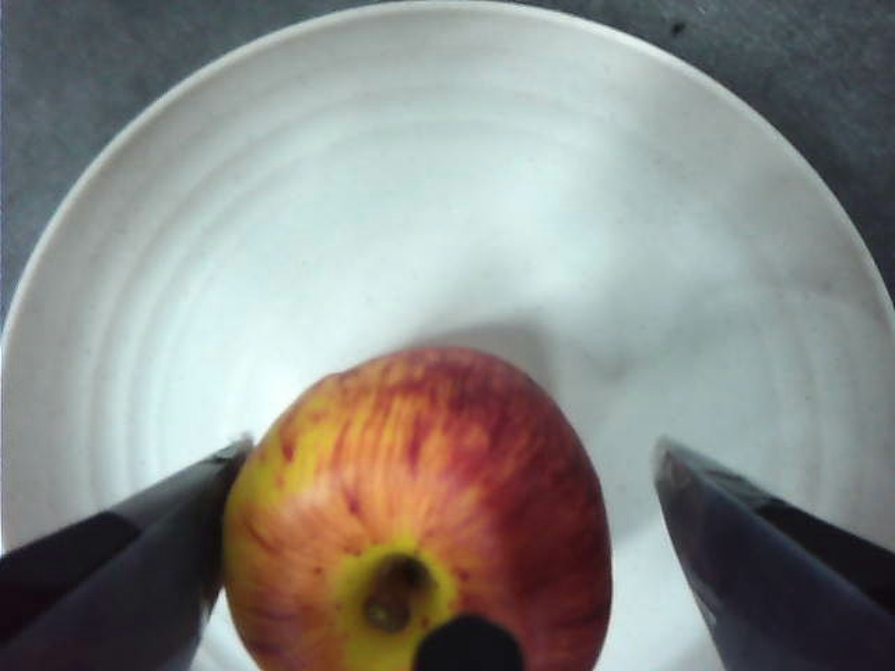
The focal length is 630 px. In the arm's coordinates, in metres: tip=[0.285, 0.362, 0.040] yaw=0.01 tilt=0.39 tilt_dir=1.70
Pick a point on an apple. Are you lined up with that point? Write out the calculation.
Apple: at (418, 505)
Spot straight below the gripper: (458, 455)
Error right in the image ~ -0.004 m
Error up in the image ~ 0.000 m
Image right, in the arm's axes = (cos(yaw), sin(yaw)) = (cos(0.01), sin(0.01)) = (1.000, 0.010)
Image up, in the arm's axes = (-sin(yaw), cos(yaw)) = (-0.010, 1.000)
Move = error right * image right + error up * image up = -0.004 * (1.000, 0.010) + 0.000 * (-0.010, 1.000) = (-0.004, 0.000) m
Goal = tip + move = (0.285, 0.362) + (-0.004, 0.000) = (0.281, 0.362) m
Length of the move = sqrt((-0.004)**2 + 0.000**2) = 0.004 m
Lined up (within 0.02 m)? 0.004 < 0.02, so yes
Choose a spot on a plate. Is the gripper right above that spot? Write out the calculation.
Plate: at (418, 169)
Spot straight below the gripper: (458, 455)
Error right in the image ~ -0.010 m
Error up in the image ~ 0.066 m
Image right, in the arm's axes = (cos(yaw), sin(yaw)) = (cos(0.01), sin(0.01)) = (1.000, 0.010)
Image up, in the arm's axes = (-sin(yaw), cos(yaw)) = (-0.010, 1.000)
Move = error right * image right + error up * image up = -0.010 * (1.000, 0.010) + 0.066 * (-0.010, 1.000) = (-0.011, 0.066) m
Goal = tip + move = (0.285, 0.362) + (-0.011, 0.066) = (0.274, 0.428) m
Length of the move = sqrt((-0.011)**2 + 0.066**2) = 0.067 m
Lined up (within 0.02 m)? 0.067 >= 0.02, so no
